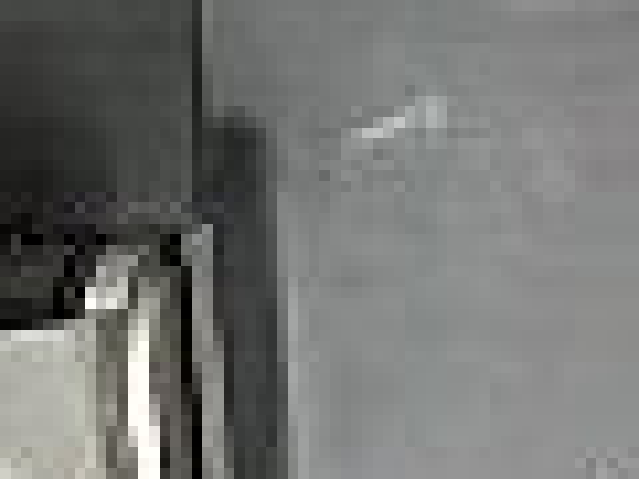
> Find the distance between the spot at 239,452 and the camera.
39.5 centimeters
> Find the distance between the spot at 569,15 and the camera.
41.5 centimeters
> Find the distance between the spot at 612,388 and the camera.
39.6 centimeters
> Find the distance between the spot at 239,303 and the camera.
40.8 centimeters
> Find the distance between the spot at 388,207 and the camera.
41.3 centimeters
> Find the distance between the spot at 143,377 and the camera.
32.2 centimeters
